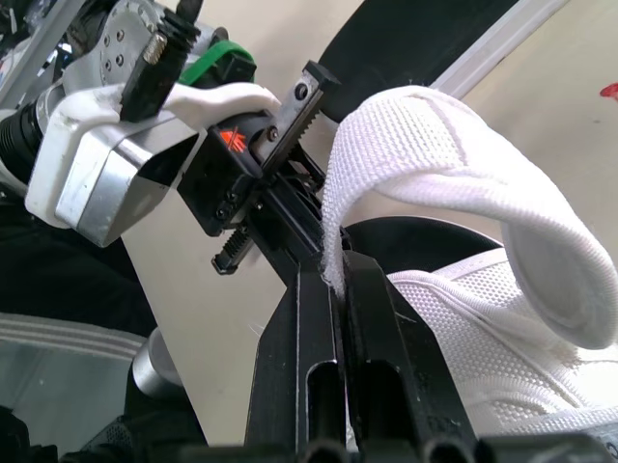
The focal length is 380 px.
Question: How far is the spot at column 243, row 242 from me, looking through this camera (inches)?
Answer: It's 7.0in away.

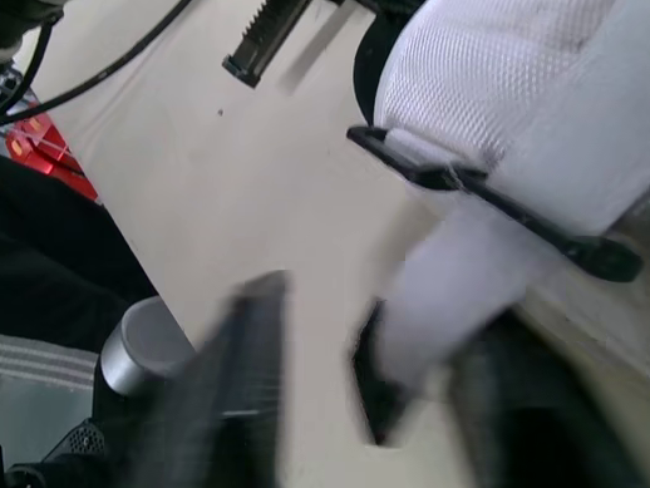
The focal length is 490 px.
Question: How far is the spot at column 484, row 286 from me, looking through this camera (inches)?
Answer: It's 2.5in away.

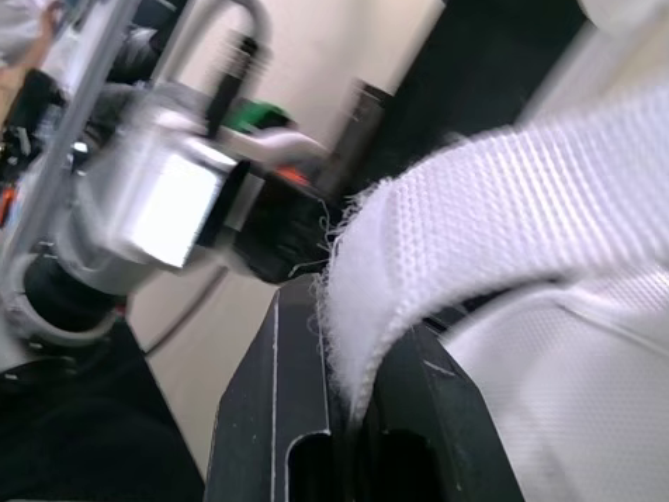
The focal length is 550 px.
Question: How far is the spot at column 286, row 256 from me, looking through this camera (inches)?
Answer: It's 7.6in away.

